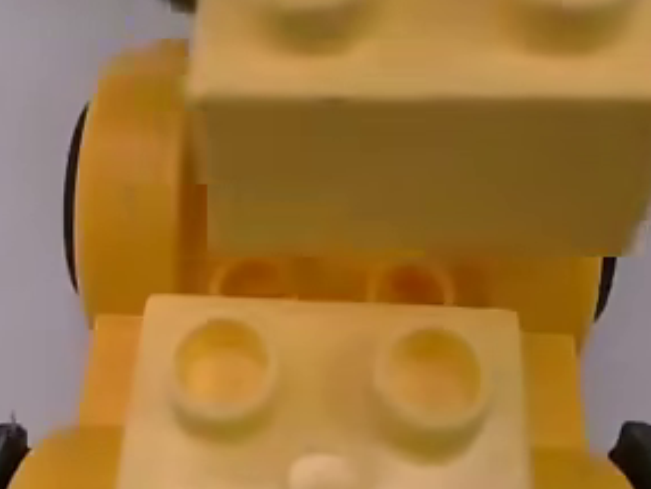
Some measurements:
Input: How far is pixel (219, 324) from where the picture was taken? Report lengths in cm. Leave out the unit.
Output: 7.4
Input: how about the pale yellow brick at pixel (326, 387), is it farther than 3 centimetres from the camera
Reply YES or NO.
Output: YES.
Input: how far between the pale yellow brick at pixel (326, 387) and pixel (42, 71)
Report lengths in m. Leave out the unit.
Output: 0.100
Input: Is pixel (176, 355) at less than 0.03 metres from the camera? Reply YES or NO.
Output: NO.
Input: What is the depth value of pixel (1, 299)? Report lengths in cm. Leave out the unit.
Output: 12.8
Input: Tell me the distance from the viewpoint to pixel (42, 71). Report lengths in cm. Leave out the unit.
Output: 15.0
